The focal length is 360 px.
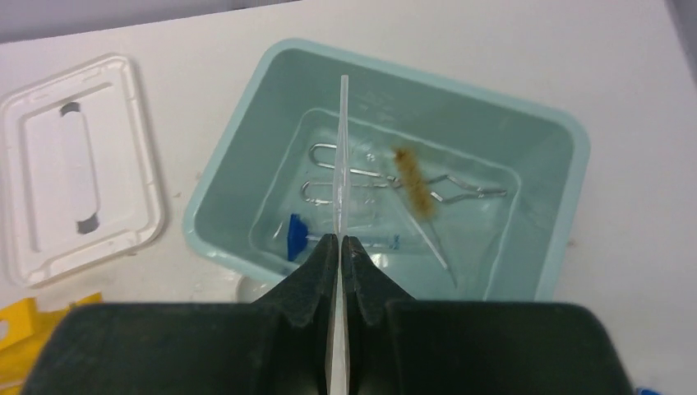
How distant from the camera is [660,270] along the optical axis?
1.233ft

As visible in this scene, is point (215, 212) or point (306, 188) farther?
point (306, 188)

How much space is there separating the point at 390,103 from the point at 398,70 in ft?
0.164

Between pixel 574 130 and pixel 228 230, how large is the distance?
0.312 meters

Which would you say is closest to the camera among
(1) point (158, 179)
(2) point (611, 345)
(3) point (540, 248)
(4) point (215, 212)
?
(2) point (611, 345)

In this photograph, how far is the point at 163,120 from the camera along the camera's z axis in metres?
0.493

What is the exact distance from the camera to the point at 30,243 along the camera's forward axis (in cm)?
46.3

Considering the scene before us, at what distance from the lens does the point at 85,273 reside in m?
0.451

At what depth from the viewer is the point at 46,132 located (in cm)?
50.8

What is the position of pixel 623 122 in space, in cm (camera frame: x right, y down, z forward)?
(33.0, -8.9, 41.9)

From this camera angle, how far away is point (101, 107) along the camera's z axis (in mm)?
507

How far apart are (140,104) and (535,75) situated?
53.0 cm

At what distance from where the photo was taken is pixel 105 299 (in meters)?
0.439

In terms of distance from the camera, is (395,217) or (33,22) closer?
(395,217)

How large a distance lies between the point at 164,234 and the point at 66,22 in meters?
0.373

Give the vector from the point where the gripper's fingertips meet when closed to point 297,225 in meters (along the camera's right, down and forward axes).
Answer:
(-0.050, 0.013, 0.238)

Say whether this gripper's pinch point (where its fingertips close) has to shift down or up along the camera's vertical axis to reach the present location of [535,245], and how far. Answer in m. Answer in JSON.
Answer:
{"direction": "down", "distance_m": 0.021}

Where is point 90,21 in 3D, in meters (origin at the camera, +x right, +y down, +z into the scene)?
(-0.387, -0.265, 0.534)

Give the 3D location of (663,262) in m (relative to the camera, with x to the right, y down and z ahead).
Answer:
(0.340, 0.070, 0.377)

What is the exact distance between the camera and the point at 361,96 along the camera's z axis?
363 millimetres

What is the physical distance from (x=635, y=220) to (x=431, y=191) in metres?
0.225

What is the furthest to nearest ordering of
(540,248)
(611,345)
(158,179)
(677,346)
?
(158,179), (677,346), (540,248), (611,345)

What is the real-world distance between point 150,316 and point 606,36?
584 millimetres

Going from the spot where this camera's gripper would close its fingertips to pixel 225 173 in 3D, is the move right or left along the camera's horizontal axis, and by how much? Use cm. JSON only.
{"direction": "left", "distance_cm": 10.4}

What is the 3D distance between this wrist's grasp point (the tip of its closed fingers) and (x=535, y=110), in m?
0.224

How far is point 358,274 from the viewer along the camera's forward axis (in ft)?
0.322

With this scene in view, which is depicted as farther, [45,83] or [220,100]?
[45,83]
